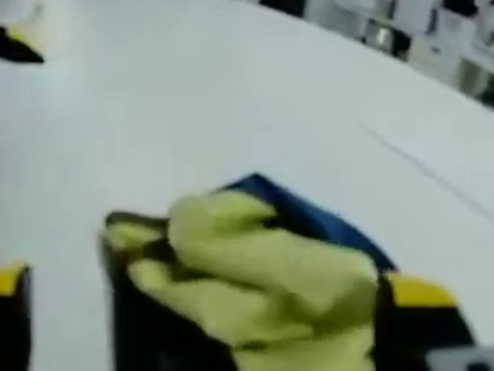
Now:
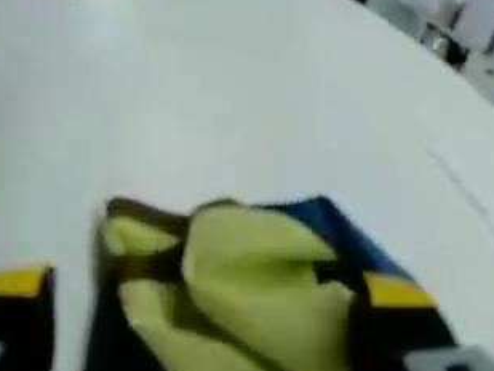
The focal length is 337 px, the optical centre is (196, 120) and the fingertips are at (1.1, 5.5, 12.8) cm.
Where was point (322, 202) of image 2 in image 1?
[257, 177]
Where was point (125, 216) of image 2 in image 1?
[121, 223]
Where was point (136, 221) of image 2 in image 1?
[130, 225]
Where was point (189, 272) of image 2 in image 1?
[175, 242]
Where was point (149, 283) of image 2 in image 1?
[148, 261]
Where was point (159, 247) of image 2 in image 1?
[150, 238]
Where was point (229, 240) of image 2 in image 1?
[196, 213]
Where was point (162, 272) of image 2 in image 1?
[156, 253]
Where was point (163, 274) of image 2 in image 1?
[157, 254]
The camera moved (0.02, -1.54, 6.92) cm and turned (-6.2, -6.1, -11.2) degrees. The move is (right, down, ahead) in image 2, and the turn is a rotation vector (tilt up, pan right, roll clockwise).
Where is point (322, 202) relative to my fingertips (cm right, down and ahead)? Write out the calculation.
Match in image 1: (257, 177)
Lens distortion: too large to triangulate
Estimated depth: about 14.3 cm
Right of the camera: about 5.7 cm
Down from the camera: about 3.7 cm
Offset = (right, down, depth) - fingertips = (5.7, 3.7, 14.3) - (1.1, 5.5, 12.8) = (4.6, -1.8, 1.5) cm
Between the fingers? no
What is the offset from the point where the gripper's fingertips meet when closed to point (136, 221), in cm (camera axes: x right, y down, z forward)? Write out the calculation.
Match in image 1: (130, 225)
Lens distortion: small
With the camera's turn undone = (130, 225) rotated by (6.2, 6.1, 11.2) degrees = (153, 174)
Disparity in y = 174 - 221 = -47 px
Pixels from centre = 174 - 120 = 54 px
Depth = (focal length * move down - pixels from centre * move ahead) / disparity = (337 * (-1.54) - 54 * 6.92) / (-47) = (-518.98 - 373.68) / (-47) = -892.66 / (-47) = 19.0 cm
Right of the camera: about -3.5 cm
Down from the camera: about 5.9 cm
Offset = (right, down, depth) - fingertips = (-3.5, 5.9, 19.0) - (1.1, 5.5, 12.8) = (-4.6, 0.4, 6.2) cm
Between the fingers? no
